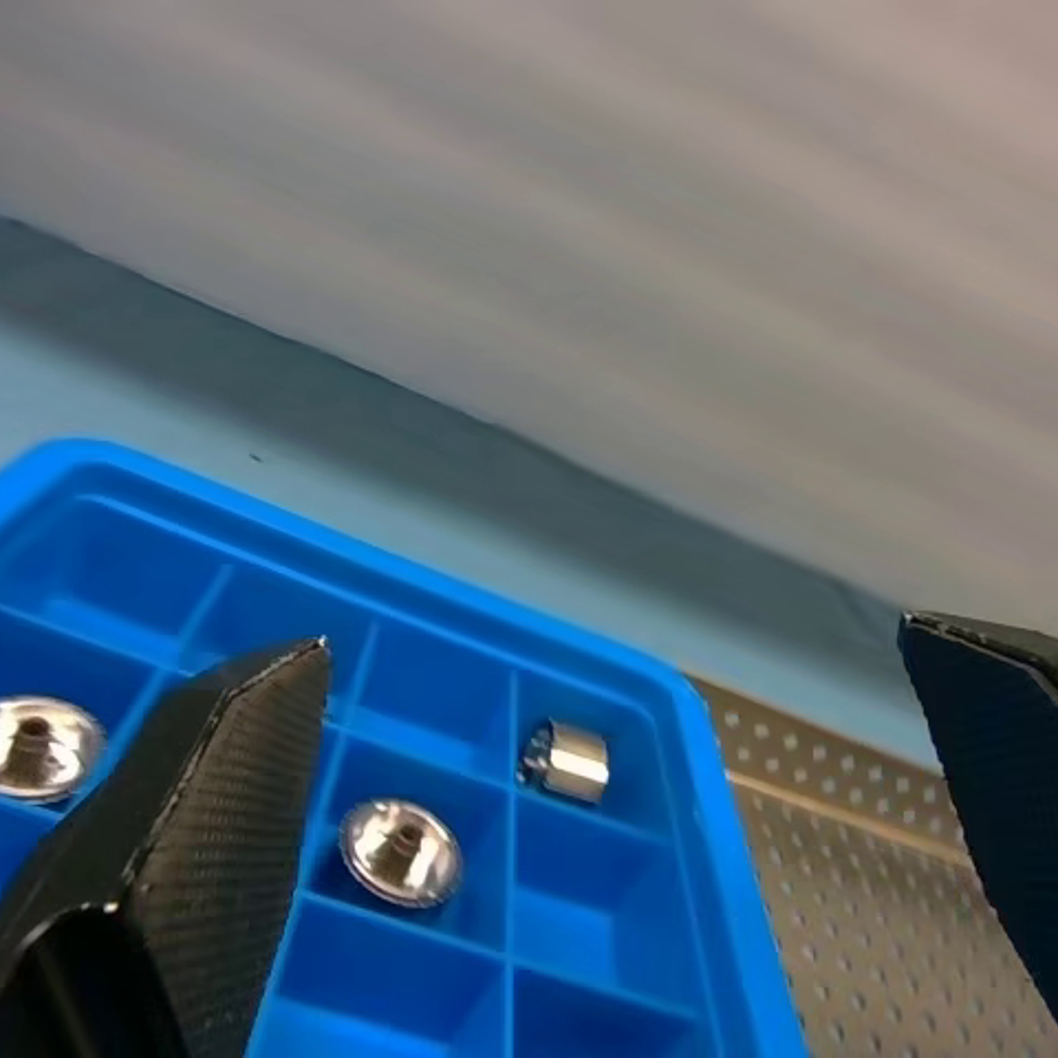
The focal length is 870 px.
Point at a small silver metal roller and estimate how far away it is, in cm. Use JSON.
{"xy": [563, 759], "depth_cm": 27.7}
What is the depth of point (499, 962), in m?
0.20
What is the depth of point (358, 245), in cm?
60.2
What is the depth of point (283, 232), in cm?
60.1
